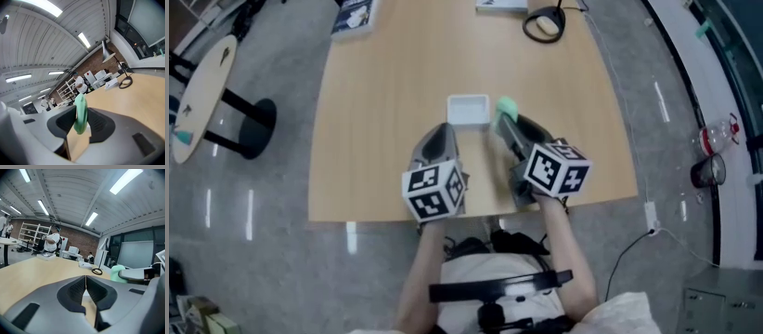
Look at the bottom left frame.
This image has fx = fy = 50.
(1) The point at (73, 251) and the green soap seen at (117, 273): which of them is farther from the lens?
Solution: point at (73, 251)
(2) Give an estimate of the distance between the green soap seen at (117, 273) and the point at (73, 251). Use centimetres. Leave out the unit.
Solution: 174
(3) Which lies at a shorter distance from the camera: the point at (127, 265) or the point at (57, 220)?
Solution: point at (127, 265)
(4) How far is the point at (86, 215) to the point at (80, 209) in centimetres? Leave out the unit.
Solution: 42
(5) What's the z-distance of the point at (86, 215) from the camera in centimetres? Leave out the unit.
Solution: 205
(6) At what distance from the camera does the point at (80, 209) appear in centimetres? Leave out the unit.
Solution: 195
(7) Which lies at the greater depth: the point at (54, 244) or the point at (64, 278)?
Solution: point at (54, 244)
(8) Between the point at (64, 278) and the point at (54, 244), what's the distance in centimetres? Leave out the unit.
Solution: 125
